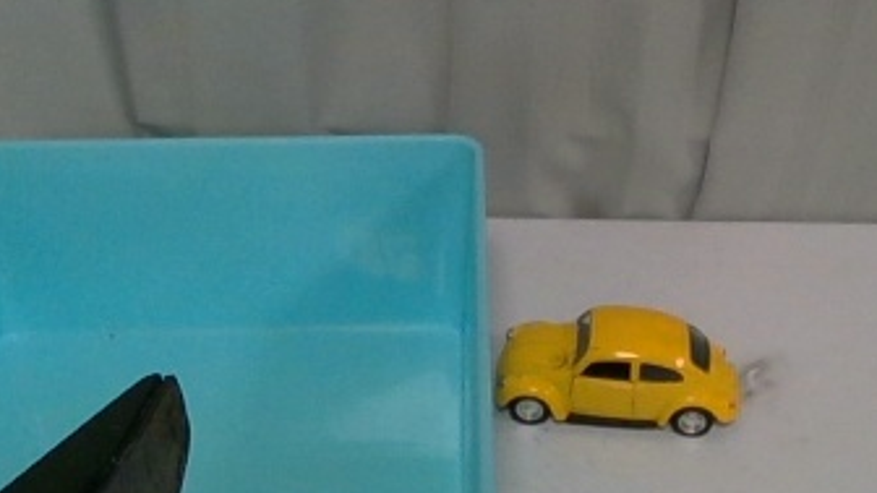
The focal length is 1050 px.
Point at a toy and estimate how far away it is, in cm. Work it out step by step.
Location: (627, 363)
Edges: (616, 422), (623, 307)
Apparent span = sqrt((623 - 616)^2 + (422 - 307)^2) = 115 px
Actual span ≈ 4.8 cm
Depth = focal length * actual span / apparent span = 1050 * 4.8 / 115 = 43.8 cm
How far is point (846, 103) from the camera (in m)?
0.53
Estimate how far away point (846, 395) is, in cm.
46.7
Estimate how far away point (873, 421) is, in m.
0.46
